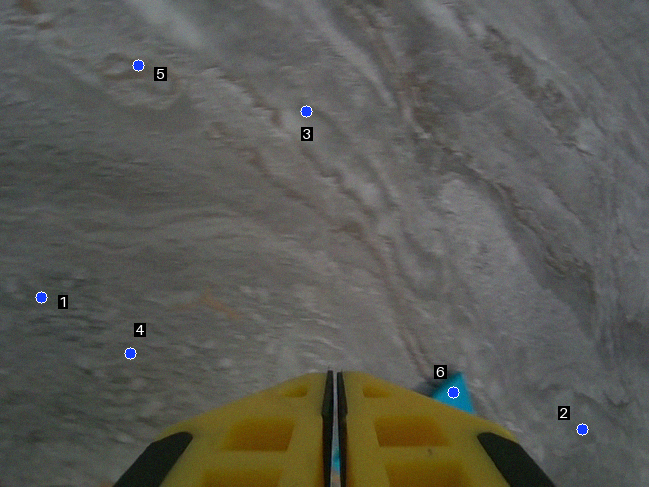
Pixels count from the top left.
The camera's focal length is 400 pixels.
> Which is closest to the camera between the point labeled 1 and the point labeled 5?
the point labeled 1
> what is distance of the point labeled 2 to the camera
approx. 0.237 metres
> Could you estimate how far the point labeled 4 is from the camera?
approx. 0.105 metres
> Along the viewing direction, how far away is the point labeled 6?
approx. 0.167 metres
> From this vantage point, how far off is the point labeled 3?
approx. 0.152 metres
